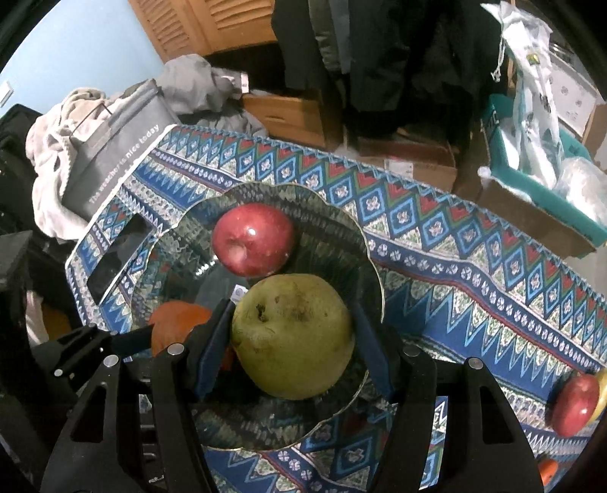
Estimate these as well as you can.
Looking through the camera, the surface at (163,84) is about 50.0 centimetres away.
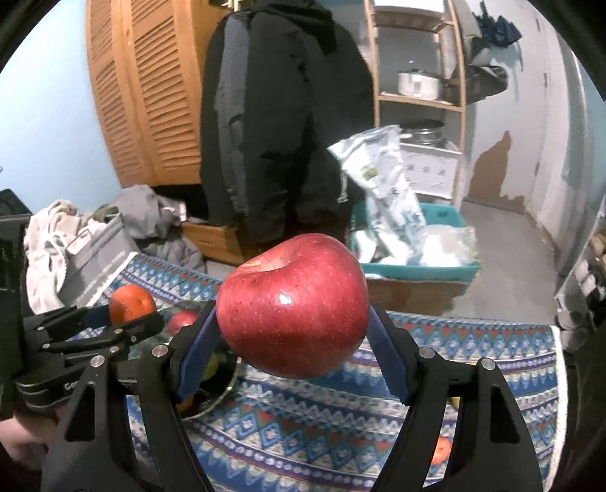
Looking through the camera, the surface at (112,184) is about 98.1 centimetres away.
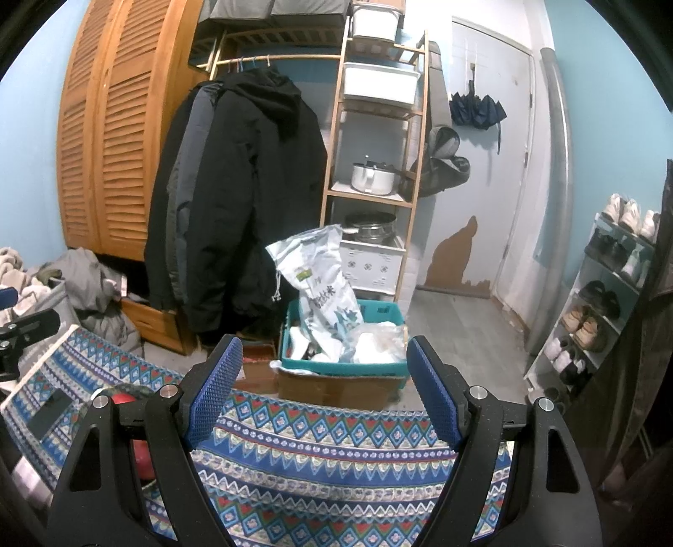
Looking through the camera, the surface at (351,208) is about 105.1 centimetres away.
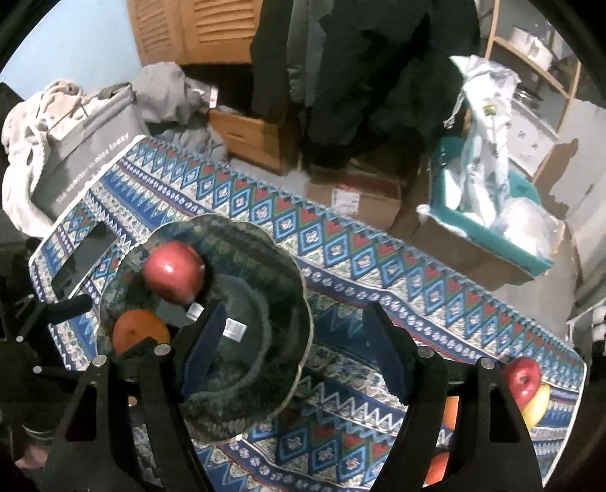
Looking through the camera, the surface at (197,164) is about 34.4 centimetres away.
